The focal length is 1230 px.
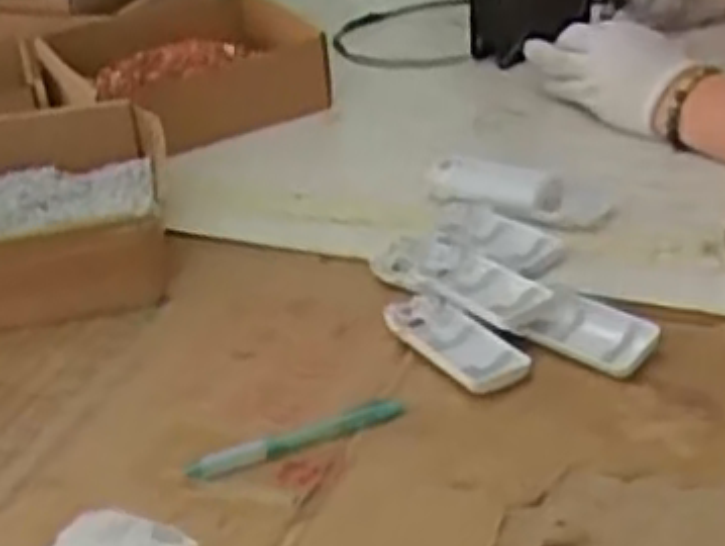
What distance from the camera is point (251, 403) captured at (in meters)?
0.720

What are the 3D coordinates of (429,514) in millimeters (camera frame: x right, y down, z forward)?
(34, 123, 633)

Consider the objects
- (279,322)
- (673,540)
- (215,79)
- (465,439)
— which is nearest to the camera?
(673,540)

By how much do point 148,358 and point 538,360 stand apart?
0.240 m

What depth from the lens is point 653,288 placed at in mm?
769

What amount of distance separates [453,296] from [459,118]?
0.938 feet

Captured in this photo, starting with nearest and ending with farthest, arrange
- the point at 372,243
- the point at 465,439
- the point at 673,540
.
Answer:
1. the point at 673,540
2. the point at 465,439
3. the point at 372,243

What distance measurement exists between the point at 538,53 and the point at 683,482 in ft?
1.449

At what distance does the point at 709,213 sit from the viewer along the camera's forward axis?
32.65 inches

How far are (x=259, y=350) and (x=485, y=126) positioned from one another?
1.046 ft

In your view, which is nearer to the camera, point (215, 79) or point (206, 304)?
point (206, 304)

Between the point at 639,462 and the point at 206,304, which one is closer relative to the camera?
the point at 639,462

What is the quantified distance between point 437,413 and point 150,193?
1.045 feet

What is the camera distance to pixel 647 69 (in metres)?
0.923

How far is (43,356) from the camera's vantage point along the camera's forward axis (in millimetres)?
763

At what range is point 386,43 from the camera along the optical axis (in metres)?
1.098

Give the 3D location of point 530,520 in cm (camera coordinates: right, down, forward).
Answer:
(8.4, 12.5, 62.8)

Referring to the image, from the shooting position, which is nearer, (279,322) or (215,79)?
(279,322)

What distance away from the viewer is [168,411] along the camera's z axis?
0.727 metres

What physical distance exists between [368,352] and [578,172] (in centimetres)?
23.2

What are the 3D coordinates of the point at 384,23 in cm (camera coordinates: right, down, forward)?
(2.0, -22.7, 112.1)

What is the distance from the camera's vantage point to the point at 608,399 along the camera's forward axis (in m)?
0.707

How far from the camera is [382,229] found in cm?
85.9
